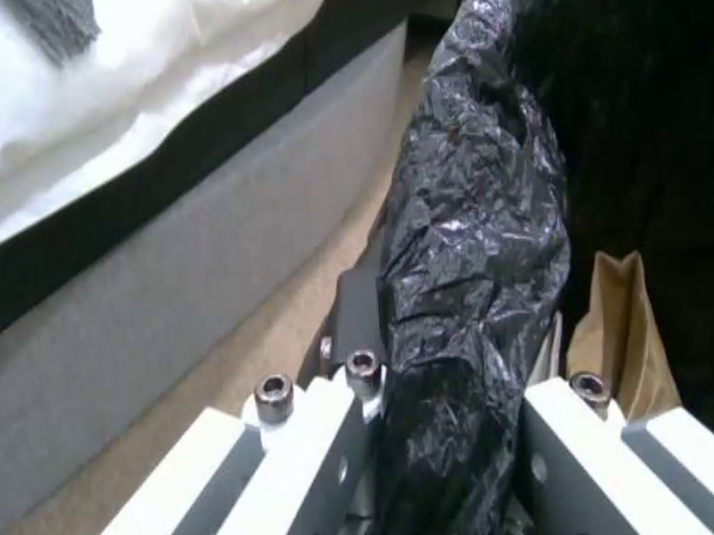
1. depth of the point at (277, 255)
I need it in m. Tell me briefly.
The point at (277, 255) has a depth from the camera of 0.661 meters.
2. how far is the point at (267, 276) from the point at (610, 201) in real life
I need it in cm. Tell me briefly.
As the crow flies, the point at (610, 201) to the point at (267, 276) is 50.9 centimeters.
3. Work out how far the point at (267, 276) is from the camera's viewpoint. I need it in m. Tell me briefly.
The distance from the camera to the point at (267, 276) is 0.656 meters.
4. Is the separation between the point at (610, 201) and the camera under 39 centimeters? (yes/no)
yes
